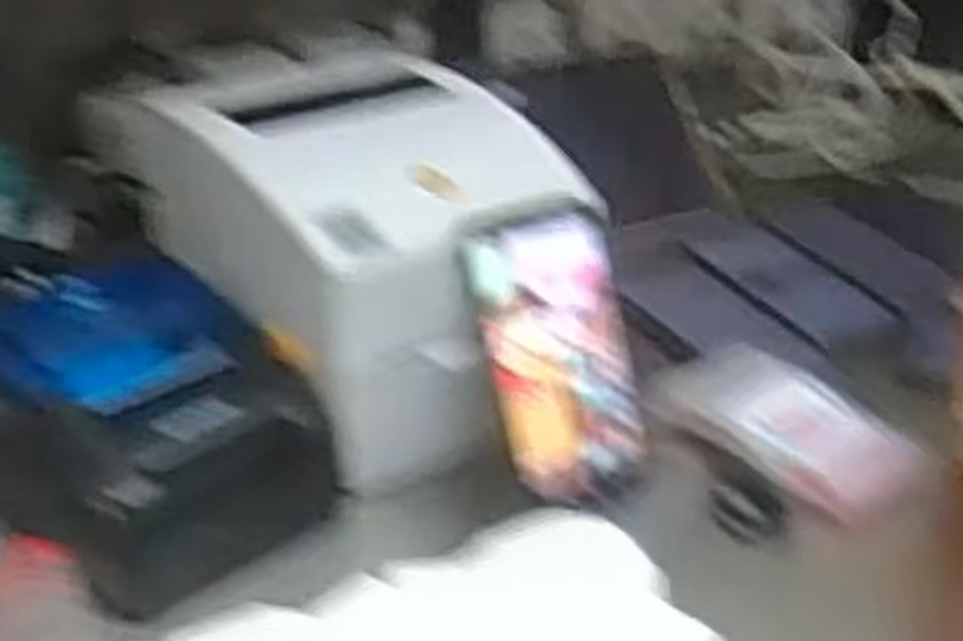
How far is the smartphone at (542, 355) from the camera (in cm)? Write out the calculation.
Edges: (525, 213), (588, 501)
Physical size parallel to the image plane ≈ 15.7 cm
Apparent size = sqrt((588 - 525)^2 + (501 - 213)^2) = 295 px
Focal length ≈ 1360 px
Distance = focal length * physical size / apparent size = 1360 * 15.7 / 295 = 72.4 cm
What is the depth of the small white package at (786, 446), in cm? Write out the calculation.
Edges: (683, 364), (893, 501)
Physical size parallel to the image plane ≈ 14.7 cm
Apparent size = sqrt((893 - 683)^2 + (501 - 364)^2) = 251 px
Distance = focal length * physical size / apparent size = 1360 * 14.7 / 251 = 79.6 cm
